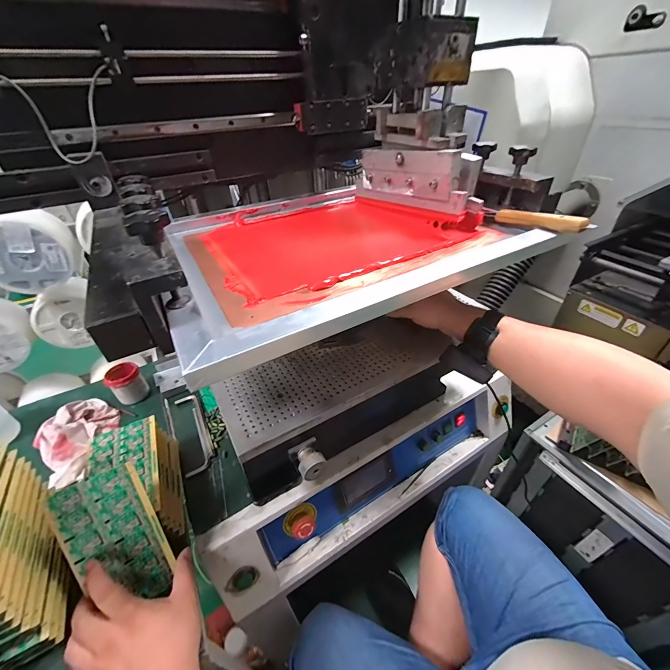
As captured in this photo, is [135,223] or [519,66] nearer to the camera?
[135,223]

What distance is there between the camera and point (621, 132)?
0.830 m

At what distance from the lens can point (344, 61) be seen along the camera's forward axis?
500mm

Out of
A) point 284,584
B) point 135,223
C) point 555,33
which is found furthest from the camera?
point 555,33

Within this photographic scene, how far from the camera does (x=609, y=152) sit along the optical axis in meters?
0.868

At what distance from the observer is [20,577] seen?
0.350 meters

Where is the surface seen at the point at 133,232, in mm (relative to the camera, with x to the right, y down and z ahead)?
(-162, -82, 251)

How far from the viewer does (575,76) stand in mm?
855

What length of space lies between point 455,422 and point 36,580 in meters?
0.724

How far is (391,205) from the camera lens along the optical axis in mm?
541

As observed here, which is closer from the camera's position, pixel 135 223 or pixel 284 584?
pixel 135 223

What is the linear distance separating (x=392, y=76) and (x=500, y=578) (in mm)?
794

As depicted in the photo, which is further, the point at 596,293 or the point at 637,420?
the point at 596,293

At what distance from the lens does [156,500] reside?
41.9 cm

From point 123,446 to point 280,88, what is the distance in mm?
697

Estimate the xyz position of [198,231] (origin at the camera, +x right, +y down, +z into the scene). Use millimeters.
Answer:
(-229, -174, 527)

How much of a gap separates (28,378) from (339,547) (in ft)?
4.549

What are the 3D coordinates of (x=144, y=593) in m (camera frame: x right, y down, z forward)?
(-0.242, 0.328, 0.397)

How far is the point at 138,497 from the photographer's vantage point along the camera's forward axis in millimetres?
395

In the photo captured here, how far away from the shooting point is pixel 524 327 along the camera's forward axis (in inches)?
15.91

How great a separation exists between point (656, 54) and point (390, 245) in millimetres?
954

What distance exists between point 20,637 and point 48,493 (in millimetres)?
159

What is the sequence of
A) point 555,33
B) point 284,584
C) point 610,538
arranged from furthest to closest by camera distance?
point 555,33, point 610,538, point 284,584
